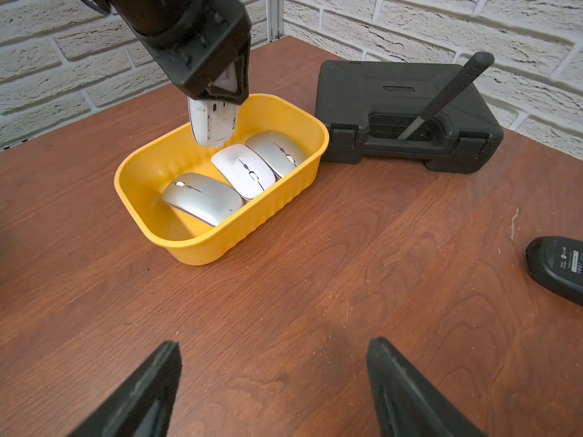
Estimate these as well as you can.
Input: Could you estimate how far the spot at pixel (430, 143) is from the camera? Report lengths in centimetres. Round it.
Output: 35 cm
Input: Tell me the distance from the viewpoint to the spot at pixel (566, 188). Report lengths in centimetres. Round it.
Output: 36 cm
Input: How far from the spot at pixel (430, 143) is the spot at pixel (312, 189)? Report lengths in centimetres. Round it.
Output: 17 cm
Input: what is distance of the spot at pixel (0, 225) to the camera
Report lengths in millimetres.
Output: 294 mm
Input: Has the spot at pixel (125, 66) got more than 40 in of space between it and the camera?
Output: no
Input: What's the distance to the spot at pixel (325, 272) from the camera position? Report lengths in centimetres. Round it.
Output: 27 cm
